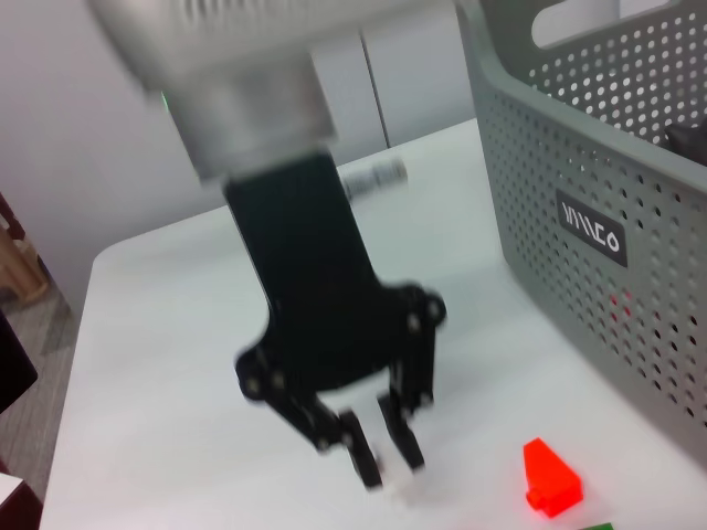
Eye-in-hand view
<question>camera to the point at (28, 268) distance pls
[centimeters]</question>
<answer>238.1cm</answer>
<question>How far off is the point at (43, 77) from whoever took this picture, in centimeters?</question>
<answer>63.4cm</answer>
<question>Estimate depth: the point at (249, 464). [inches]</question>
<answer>15.1in</answer>
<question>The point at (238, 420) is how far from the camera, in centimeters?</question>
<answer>41.8cm</answer>
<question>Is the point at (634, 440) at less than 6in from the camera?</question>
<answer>No</answer>
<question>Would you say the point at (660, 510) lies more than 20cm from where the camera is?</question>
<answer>Yes</answer>
